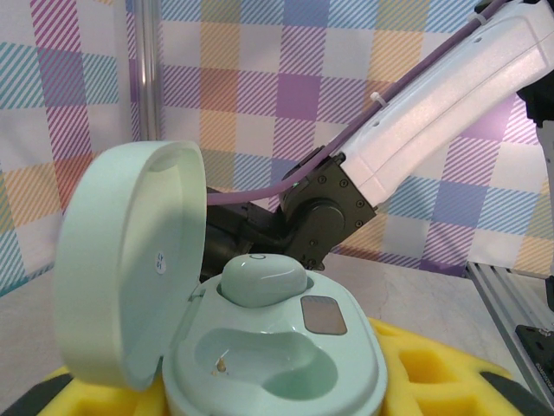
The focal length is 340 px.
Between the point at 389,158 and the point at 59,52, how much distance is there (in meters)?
0.566

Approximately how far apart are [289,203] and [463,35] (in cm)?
19.1

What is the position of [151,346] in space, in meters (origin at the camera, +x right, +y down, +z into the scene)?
(-0.022, 0.025, 0.061)

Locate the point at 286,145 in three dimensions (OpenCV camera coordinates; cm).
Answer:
(3.0, -13.9, 74.0)

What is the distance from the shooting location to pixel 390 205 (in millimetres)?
719

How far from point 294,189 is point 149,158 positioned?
0.220 m

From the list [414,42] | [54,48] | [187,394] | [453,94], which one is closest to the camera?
[187,394]

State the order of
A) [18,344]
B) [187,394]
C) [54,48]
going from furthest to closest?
1. [54,48]
2. [18,344]
3. [187,394]

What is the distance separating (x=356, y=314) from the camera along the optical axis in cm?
7.5

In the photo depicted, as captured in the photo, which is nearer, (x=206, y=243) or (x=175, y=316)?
(x=175, y=316)

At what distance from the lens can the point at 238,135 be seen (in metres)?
0.760

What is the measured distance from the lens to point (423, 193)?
2.278 feet

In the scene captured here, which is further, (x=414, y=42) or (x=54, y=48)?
(x=414, y=42)

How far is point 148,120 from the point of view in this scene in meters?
0.771

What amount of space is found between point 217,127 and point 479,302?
61.5 cm

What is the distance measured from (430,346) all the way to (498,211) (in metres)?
0.727

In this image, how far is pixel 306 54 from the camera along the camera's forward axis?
671 mm

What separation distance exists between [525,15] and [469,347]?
40.9 cm

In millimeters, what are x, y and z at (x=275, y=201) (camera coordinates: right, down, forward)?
(8, -18, 786)

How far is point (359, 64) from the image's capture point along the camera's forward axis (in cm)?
65.3

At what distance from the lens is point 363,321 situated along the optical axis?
0.073 meters

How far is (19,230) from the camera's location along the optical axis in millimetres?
526

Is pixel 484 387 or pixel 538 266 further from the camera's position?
pixel 538 266
